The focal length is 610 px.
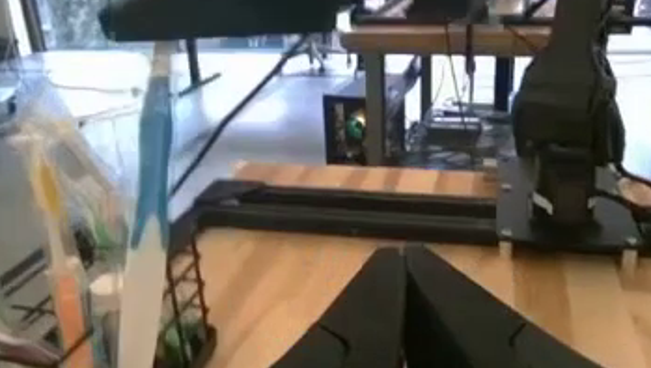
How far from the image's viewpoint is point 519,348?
0.222 feet

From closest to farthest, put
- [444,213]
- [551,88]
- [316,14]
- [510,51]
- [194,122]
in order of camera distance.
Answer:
[316,14], [551,88], [444,213], [510,51], [194,122]

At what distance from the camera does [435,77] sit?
3246 millimetres

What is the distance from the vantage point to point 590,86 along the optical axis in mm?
492

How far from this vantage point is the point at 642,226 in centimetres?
54.3

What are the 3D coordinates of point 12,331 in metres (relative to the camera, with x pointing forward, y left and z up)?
(0.302, 0.152, -0.072)

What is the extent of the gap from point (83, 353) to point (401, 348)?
289 mm

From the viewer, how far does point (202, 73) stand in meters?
4.816

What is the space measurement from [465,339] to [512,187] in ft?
1.928

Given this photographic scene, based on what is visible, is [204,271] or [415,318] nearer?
[415,318]

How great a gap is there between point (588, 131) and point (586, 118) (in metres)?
0.013

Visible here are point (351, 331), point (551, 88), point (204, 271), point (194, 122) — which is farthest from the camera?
point (194, 122)

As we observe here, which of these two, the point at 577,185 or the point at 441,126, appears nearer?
the point at 577,185

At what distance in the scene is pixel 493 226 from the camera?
57.0cm

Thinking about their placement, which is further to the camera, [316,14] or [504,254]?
[504,254]

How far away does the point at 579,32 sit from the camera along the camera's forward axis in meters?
0.497

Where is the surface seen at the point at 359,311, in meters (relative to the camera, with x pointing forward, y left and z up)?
(0.078, -0.004, -0.016)

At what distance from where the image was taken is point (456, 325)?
0.074 meters

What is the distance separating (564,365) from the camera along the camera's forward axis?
6.4 cm

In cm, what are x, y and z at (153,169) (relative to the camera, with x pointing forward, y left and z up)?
(20.5, 5.7, 0.5)

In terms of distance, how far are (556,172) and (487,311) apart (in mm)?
498

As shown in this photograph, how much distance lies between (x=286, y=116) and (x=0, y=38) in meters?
2.754
